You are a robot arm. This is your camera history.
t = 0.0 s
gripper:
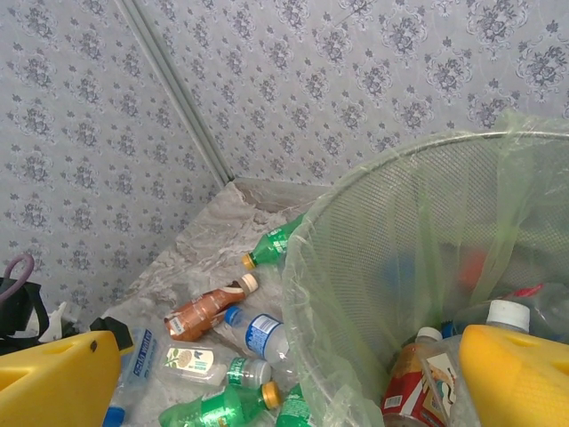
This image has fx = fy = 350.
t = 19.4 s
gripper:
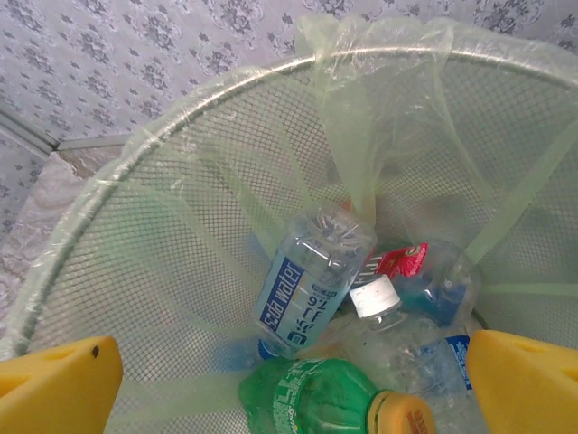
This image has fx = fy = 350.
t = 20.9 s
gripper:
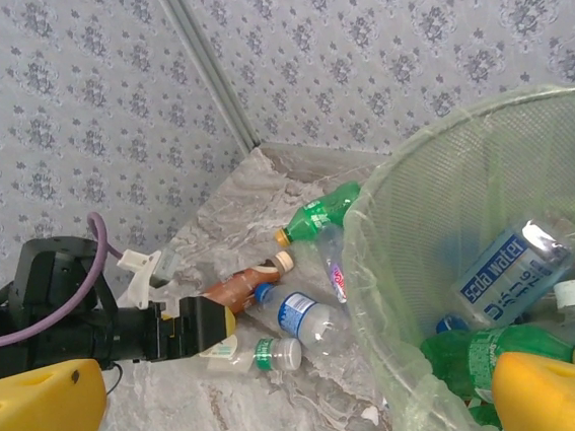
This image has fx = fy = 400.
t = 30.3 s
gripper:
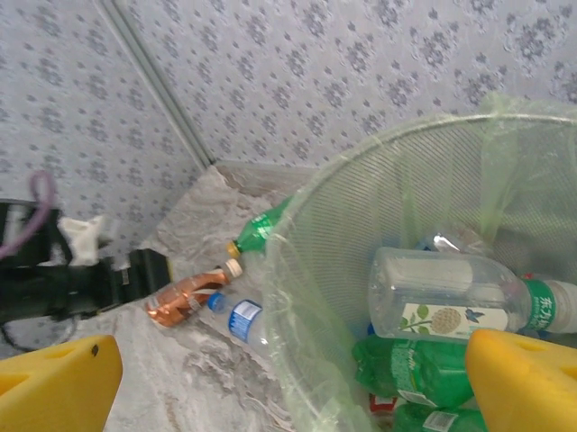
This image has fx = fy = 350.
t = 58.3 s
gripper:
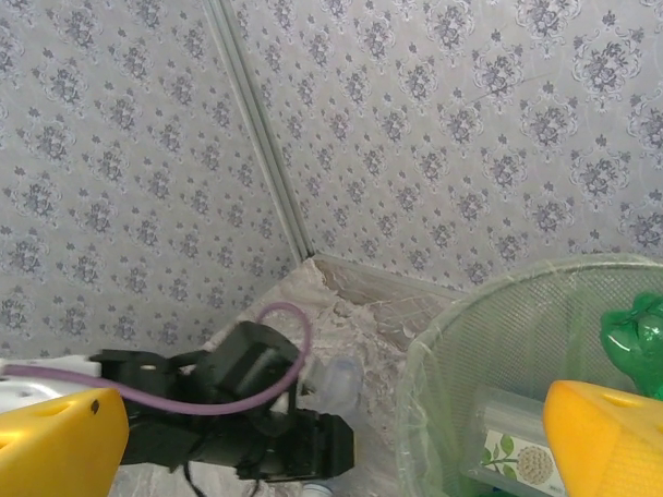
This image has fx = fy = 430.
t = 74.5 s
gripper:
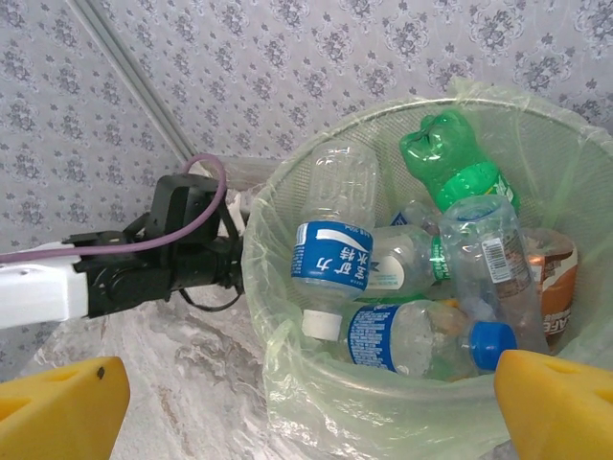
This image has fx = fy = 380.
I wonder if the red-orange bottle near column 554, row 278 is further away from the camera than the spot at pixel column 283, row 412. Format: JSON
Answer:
{"value": true}
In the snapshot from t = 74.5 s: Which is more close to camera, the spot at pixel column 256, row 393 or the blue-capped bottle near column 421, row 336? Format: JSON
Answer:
{"value": "blue-capped bottle near column 421, row 336"}
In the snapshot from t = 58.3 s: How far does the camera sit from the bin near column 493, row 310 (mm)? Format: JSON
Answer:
{"value_mm": 316}
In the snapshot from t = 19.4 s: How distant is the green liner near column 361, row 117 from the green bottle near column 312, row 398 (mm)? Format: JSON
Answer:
{"value_mm": 165}
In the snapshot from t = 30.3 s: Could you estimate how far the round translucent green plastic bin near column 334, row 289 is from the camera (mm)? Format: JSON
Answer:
{"value_mm": 324}
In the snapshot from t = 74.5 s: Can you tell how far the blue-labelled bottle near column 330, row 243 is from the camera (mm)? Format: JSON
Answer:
{"value_mm": 286}
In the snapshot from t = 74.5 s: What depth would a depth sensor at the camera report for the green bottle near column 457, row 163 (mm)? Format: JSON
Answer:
{"value_mm": 312}
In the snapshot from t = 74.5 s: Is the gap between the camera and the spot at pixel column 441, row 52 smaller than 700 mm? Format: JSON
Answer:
{"value": true}
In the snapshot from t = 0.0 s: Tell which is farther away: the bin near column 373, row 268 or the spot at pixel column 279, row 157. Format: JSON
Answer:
{"value": "spot at pixel column 279, row 157"}
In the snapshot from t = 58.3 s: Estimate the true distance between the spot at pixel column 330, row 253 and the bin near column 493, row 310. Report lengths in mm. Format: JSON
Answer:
{"value_mm": 676}
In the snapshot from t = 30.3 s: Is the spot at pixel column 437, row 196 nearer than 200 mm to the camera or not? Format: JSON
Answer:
{"value": false}
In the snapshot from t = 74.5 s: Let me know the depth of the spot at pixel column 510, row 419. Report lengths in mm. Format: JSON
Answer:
{"value_mm": 89}
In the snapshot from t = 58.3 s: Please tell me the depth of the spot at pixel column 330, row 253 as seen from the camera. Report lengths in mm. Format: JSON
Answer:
{"value_mm": 980}
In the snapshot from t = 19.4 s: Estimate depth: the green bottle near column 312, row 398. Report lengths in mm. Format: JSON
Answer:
{"value_mm": 211}
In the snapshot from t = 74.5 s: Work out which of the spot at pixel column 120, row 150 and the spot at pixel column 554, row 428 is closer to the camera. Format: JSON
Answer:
{"value": "spot at pixel column 554, row 428"}
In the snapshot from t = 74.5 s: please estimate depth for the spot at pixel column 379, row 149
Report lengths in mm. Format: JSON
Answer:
{"value_mm": 363}
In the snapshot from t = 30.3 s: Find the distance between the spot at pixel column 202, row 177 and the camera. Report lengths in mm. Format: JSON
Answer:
{"value_mm": 898}
